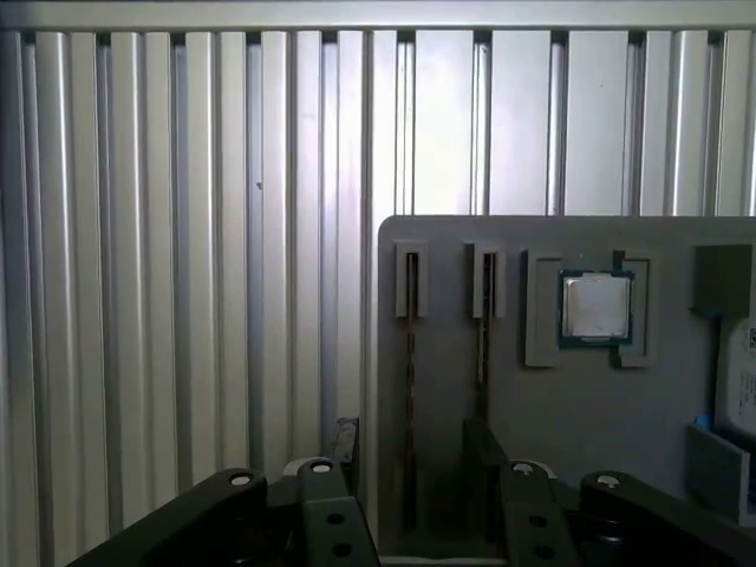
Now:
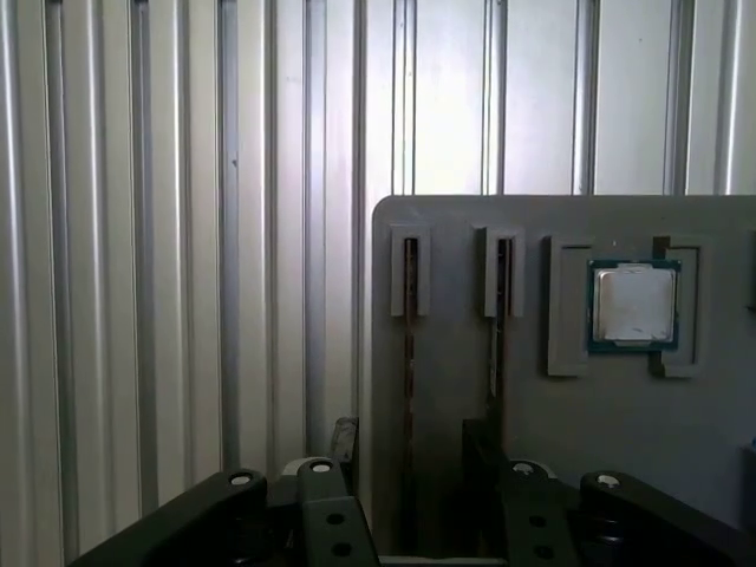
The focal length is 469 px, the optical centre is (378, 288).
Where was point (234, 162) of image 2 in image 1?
[259, 185]
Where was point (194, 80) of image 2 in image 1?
[224, 115]
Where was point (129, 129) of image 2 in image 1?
[167, 156]
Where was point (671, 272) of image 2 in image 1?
[626, 280]
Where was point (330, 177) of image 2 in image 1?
[342, 199]
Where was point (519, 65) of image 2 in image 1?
[501, 105]
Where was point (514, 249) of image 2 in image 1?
[497, 262]
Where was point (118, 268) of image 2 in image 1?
[158, 277]
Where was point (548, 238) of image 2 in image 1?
[525, 251]
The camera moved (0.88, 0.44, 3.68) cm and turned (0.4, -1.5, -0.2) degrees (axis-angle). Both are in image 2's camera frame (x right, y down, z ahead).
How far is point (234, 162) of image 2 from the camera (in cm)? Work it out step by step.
Same point in image 1: (259, 185)
Lens distortion: small
With the camera's turn undone = (259, 185) rotated by (-0.4, 1.5, 0.2) degrees = (273, 189)
Shift in x = 273 − 234 = 39 px
Pixels from centre = 273 − 378 = -105 px
Depth = (focal length × move right − pixels from centre × move ahead) ÷ shift = (469 × 0.88 − (-105) × 3.68) ÷ 39 = (412.72 − (-386.4)) ÷ 39 = 799.12 ÷ 39 = 20.5 cm
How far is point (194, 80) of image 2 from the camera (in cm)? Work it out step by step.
Same point in image 1: (224, 115)
Lens distortion: small
With the camera's turn undone = (224, 115) rotated by (-0.4, 1.5, 0.2) degrees = (238, 120)
Shift in x = 238 − 194 = 44 px
Pixels from centre = 238 − 378 = -140 px
Depth = (focal length × move right − pixels from centre × move ahead) ÷ shift = (469 × 0.88 − (-140) × 3.68) ÷ 44 = (412.72 − (-515.2)) ÷ 44 = 927.92 ÷ 44 = 21.1 cm
